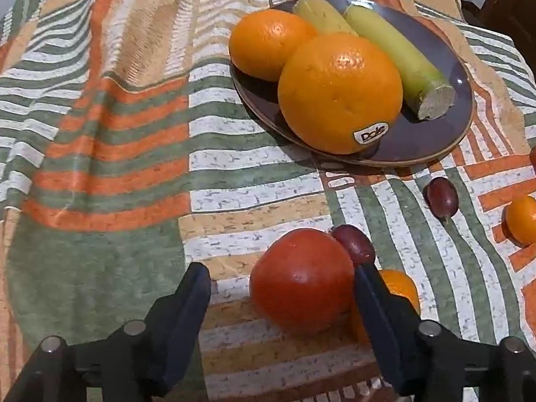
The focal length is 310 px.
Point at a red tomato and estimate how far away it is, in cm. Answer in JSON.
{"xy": [301, 278], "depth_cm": 11.4}
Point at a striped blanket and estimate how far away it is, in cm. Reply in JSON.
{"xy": [94, 149], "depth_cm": 16.8}
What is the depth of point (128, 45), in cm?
20.1
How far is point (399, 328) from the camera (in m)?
0.08
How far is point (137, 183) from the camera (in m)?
0.17
